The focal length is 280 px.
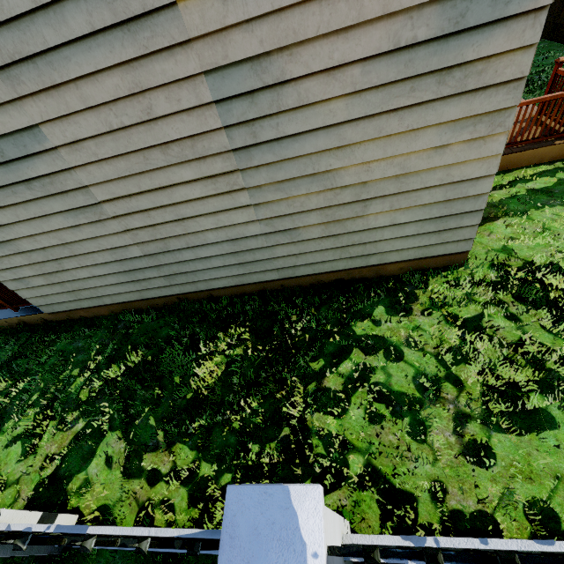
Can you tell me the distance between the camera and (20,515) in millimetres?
2926

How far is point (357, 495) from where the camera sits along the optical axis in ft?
9.77

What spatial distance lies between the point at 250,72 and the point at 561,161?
657 cm

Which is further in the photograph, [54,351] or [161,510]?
[54,351]

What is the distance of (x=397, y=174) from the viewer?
3422 mm

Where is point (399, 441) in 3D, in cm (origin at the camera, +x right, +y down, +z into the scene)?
(134, 182, 320)

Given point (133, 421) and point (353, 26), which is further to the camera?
point (133, 421)

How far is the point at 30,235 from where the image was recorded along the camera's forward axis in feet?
14.2

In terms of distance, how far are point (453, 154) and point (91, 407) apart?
6213 millimetres

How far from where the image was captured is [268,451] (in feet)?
11.3

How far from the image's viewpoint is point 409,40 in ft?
8.21

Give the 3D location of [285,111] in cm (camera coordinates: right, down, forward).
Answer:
(4, -179, 296)

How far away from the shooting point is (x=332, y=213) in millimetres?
3873

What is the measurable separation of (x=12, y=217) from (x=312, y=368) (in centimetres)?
482

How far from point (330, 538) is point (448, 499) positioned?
2.01 metres

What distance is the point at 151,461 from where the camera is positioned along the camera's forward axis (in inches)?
146

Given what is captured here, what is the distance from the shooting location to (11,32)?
8.34 feet

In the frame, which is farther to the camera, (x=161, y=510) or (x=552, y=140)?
(x=552, y=140)

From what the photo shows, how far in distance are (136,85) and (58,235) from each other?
2.75 m

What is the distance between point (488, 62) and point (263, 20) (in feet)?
6.86

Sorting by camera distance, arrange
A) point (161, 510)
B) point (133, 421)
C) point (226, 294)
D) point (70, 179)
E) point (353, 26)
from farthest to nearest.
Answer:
point (226, 294), point (133, 421), point (70, 179), point (161, 510), point (353, 26)

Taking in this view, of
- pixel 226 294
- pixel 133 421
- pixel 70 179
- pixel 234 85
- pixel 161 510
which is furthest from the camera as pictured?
pixel 226 294

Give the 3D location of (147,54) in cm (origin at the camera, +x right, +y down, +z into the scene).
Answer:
(-126, -213, 264)
